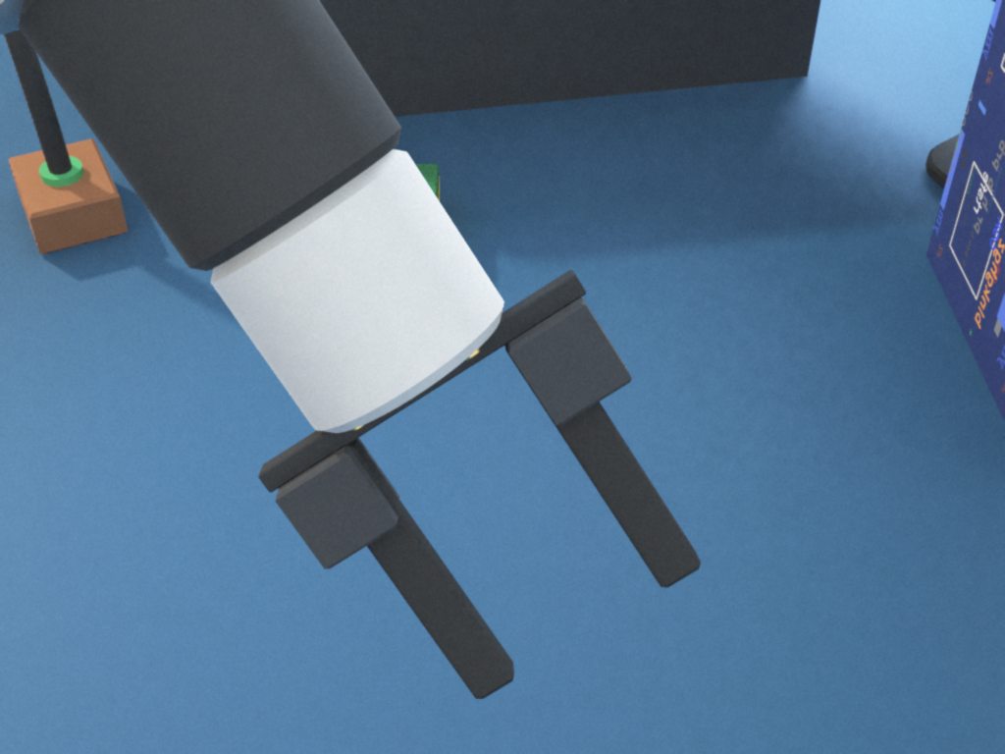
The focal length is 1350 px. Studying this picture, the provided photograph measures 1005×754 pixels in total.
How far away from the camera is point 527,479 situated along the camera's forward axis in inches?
25.61

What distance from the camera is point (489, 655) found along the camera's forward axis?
0.37 metres

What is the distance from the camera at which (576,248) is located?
2.569ft

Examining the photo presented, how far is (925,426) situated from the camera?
26.67 inches

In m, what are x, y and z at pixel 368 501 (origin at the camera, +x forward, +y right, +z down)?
(0.351, -0.035, 0.032)

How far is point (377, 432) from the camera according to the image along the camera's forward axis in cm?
67.3

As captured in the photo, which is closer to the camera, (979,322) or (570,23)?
(979,322)

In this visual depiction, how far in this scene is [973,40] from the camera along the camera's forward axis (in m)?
0.96

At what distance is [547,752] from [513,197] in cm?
38.1

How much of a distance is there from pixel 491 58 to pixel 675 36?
123mm

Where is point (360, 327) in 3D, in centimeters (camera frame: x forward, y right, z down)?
(32.0, -3.4, -1.2)

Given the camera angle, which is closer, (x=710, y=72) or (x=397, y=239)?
(x=397, y=239)

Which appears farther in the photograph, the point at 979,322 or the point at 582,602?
the point at 979,322

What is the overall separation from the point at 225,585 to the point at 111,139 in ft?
1.06

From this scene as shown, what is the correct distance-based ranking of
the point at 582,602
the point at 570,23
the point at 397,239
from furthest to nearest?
the point at 570,23 → the point at 582,602 → the point at 397,239

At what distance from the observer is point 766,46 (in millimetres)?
903

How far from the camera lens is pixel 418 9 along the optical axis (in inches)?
32.96

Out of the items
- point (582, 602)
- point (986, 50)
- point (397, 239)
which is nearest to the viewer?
point (397, 239)

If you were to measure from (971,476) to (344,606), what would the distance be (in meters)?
0.31

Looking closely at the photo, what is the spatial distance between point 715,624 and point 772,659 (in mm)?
29

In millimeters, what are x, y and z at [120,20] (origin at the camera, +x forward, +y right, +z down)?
(299, -85, -79)

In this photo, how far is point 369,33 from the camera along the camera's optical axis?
0.84 m

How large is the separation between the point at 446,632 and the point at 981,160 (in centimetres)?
45.7
